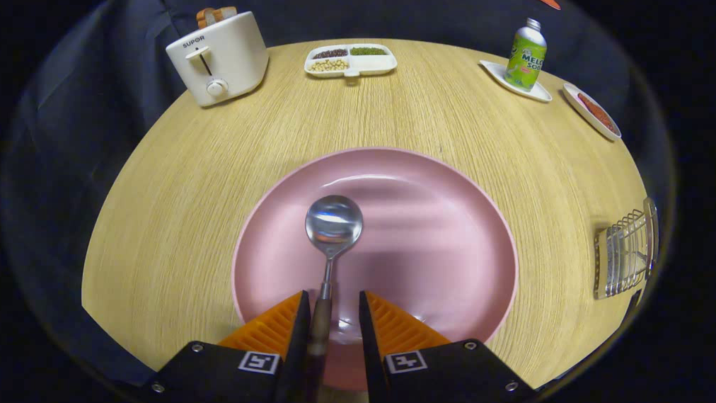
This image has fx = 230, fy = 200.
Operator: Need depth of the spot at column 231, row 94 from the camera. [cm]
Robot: 29.4 centimeters or so.
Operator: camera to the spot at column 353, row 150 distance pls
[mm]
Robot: I'd say 194 millimeters.
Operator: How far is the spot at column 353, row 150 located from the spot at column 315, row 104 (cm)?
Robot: They're about 14.7 centimeters apart.
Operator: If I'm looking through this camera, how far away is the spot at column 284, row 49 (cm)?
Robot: That's 45.1 centimeters.
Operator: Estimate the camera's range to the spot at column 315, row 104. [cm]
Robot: Maybe 28.7 centimeters.
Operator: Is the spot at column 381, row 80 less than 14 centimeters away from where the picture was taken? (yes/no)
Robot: no
